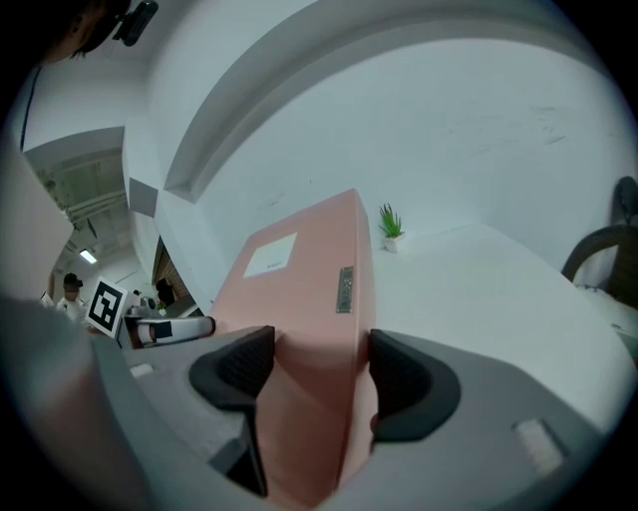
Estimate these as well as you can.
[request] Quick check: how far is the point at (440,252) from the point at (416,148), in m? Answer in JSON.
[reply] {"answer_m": 0.281}
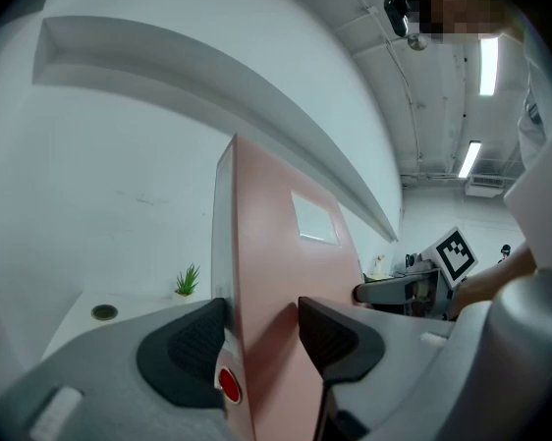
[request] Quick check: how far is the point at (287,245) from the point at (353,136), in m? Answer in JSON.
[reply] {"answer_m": 1.021}
